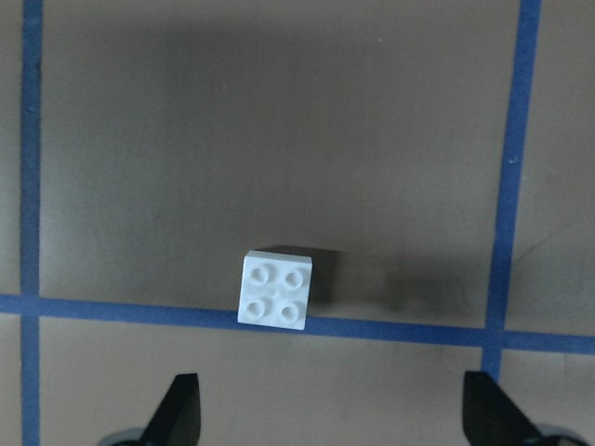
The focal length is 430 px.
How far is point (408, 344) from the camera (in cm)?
22.0
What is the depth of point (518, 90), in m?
0.206
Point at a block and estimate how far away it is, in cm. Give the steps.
Location: (275, 279)
Endpoints: (241, 286), (308, 294)
Apparent size = sqrt((308 - 241)**2 + (294 - 286)**2) = 67 px
Actual size ~ 3.1 cm
Distance from the camera = focal length * actual size / apparent size = 430 * 3.1 / 67 = 19.9 cm
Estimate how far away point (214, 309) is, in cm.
22.2
